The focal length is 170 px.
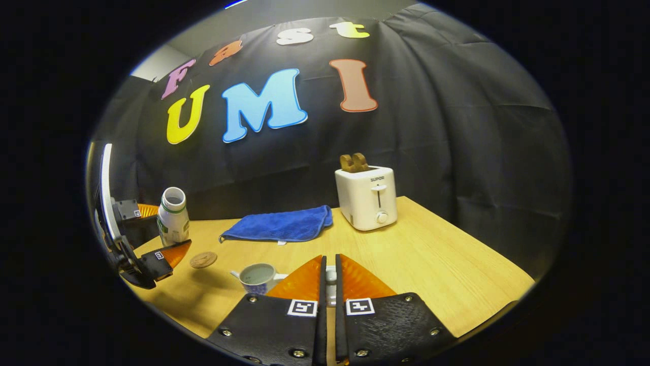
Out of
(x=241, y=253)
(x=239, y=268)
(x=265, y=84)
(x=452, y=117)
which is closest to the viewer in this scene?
(x=239, y=268)

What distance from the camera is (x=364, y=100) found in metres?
0.590

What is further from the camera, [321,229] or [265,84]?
[265,84]

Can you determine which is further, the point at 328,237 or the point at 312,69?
the point at 312,69

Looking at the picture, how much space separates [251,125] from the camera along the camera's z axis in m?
0.570

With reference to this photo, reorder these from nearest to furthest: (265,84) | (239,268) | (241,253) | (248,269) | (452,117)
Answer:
(248,269) → (239,268) → (241,253) → (452,117) → (265,84)

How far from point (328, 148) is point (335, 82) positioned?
13.52 inches

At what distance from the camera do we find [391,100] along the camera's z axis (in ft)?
1.949

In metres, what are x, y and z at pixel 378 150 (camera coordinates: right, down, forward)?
(0.220, -0.175, 0.637)

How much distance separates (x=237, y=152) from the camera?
23.32 inches

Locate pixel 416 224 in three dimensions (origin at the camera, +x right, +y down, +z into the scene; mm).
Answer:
(237, 110, 367)

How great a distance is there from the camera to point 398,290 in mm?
175

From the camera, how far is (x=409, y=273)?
20.5 cm

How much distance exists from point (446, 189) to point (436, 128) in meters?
0.271

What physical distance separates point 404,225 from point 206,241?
2.106ft

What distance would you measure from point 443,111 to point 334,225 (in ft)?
2.104

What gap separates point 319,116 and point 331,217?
43.6 cm

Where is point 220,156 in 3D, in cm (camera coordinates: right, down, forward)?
(-45.6, -15.5, 59.0)

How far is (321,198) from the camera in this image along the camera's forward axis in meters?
0.658

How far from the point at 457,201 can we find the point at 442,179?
0.114 m

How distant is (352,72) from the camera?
55.5cm

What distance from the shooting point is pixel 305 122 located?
0.584 meters

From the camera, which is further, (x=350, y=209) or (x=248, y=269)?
(x=350, y=209)
